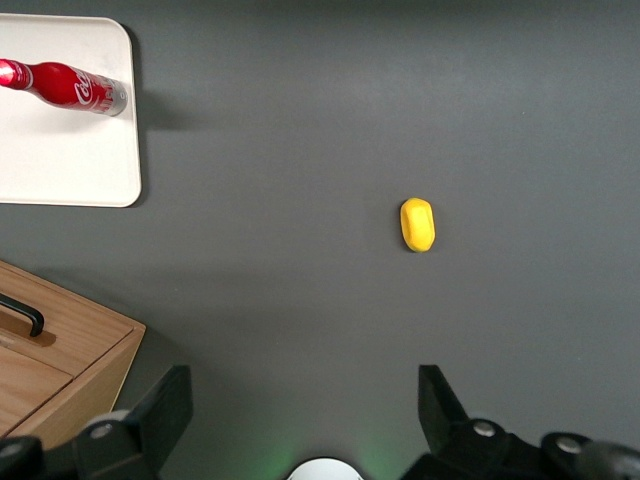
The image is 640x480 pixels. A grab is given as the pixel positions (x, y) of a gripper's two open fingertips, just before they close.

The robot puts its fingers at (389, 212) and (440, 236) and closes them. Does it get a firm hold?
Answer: Yes

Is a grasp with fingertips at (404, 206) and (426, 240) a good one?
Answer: No

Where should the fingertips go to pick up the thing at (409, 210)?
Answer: [[394, 228], [436, 219]]

